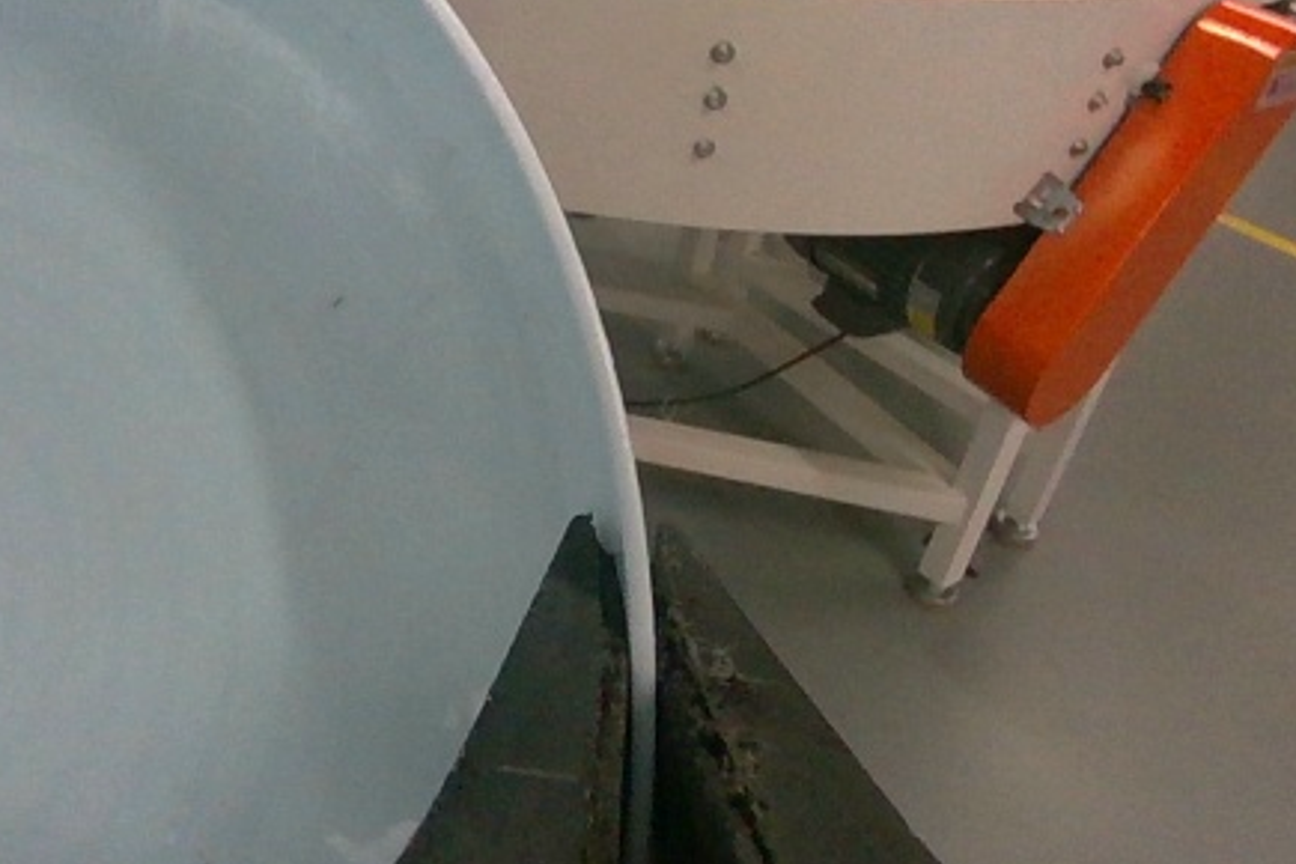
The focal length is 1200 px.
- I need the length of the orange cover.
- 43.3 cm
